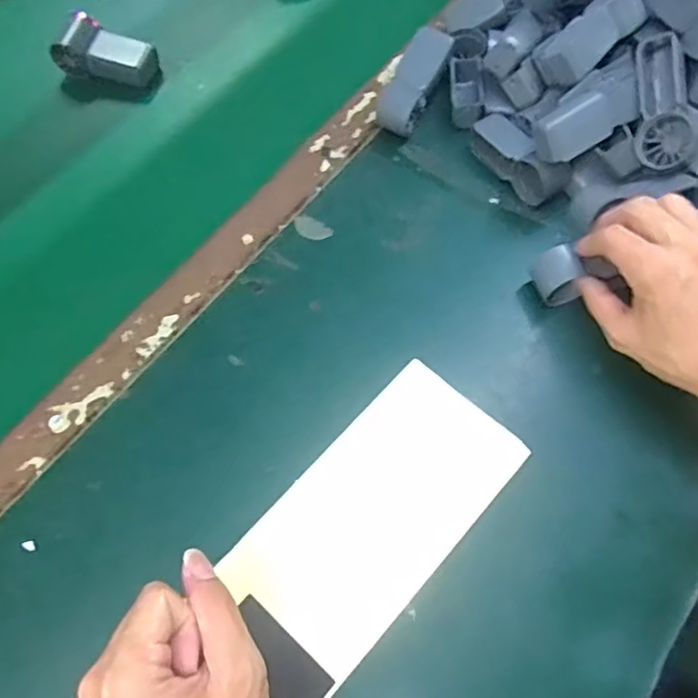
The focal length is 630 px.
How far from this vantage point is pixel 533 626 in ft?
1.29

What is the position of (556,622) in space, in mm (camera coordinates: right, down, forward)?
(130, 171, 390)

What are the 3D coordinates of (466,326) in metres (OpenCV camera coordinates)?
(0.093, -0.018, 0.498)

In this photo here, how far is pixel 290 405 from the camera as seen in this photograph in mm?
477

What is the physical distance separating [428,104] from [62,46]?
1.122 ft

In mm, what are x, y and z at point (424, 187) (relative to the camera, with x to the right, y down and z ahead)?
(66, -140, 553)

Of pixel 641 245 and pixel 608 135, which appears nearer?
pixel 641 245

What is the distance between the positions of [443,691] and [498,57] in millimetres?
486

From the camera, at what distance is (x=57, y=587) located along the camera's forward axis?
16.27 inches

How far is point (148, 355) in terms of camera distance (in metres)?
0.48

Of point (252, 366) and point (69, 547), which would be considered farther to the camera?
point (252, 366)

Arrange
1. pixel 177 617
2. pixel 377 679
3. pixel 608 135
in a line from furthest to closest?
pixel 608 135, pixel 377 679, pixel 177 617

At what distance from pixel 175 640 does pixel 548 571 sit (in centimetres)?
23.3

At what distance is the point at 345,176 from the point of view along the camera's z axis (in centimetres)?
55.7

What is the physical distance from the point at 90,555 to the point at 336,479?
172 mm

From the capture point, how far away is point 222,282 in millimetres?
507

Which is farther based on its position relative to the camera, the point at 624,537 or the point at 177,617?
the point at 624,537

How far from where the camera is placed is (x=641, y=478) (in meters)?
0.43

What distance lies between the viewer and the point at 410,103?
556mm

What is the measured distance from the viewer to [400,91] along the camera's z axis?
56.3 centimetres

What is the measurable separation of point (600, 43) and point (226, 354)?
0.38 metres

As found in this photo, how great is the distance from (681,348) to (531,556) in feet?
0.53

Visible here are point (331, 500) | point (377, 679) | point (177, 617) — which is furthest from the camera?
point (331, 500)
